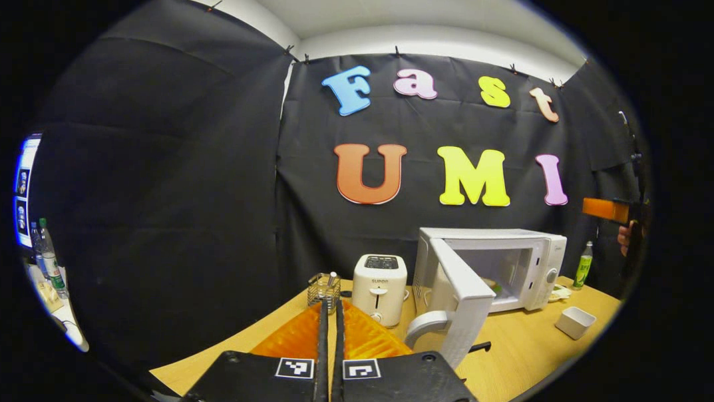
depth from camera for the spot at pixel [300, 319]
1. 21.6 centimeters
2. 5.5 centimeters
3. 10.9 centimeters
3
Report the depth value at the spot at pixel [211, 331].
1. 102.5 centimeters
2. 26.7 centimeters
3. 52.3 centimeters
3
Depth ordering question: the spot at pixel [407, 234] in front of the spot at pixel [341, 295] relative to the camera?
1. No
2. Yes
1
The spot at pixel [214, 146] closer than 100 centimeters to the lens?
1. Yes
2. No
1
